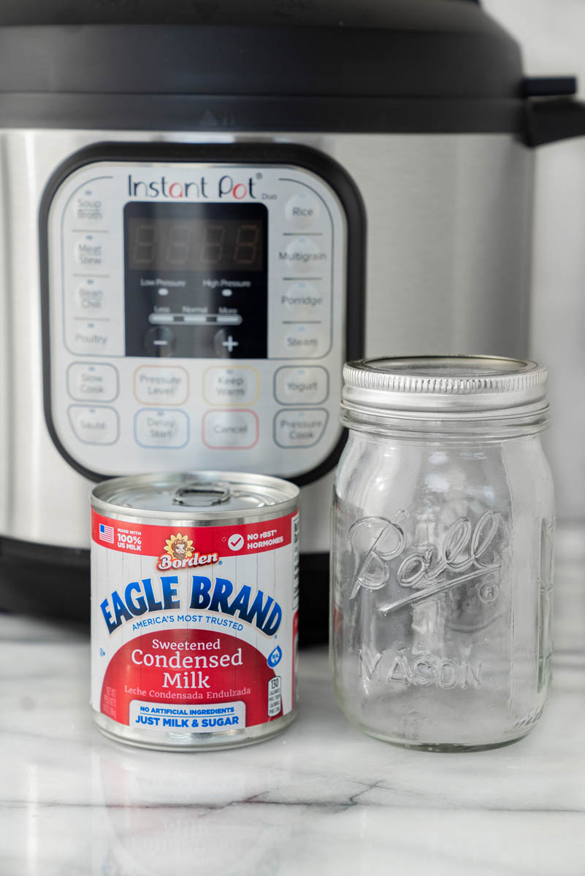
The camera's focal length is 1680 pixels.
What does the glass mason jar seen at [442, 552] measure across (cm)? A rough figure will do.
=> 8 cm
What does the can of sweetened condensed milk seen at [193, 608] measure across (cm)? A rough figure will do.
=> 7 cm
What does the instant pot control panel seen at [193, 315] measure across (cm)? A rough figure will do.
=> 13 cm
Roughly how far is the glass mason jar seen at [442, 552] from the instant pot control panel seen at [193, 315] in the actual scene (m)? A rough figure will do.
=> 0.14 m
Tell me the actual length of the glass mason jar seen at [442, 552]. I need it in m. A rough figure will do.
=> 0.14 m
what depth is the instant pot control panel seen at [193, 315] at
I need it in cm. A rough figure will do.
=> 65 cm
